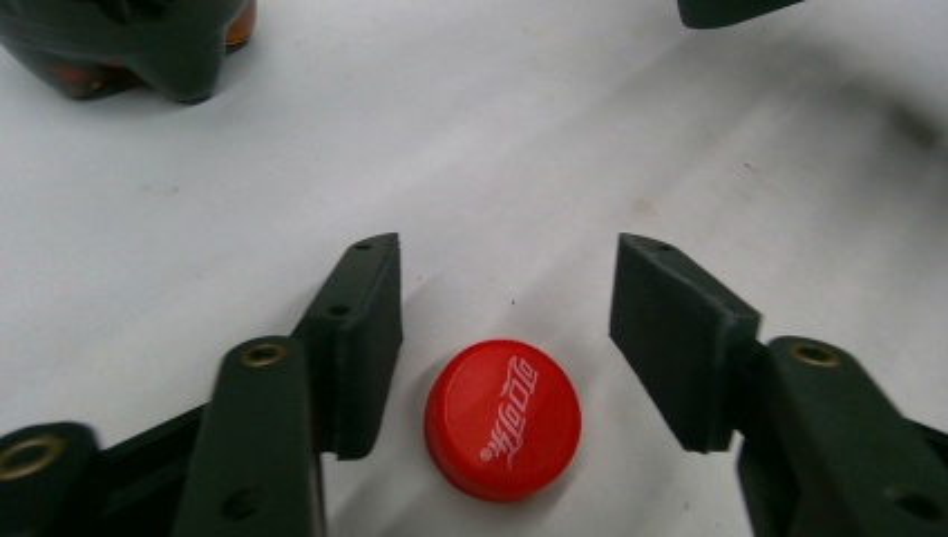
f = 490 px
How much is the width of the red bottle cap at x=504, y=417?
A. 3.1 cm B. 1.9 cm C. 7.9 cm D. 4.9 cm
A
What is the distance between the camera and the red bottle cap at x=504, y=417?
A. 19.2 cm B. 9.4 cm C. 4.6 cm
B
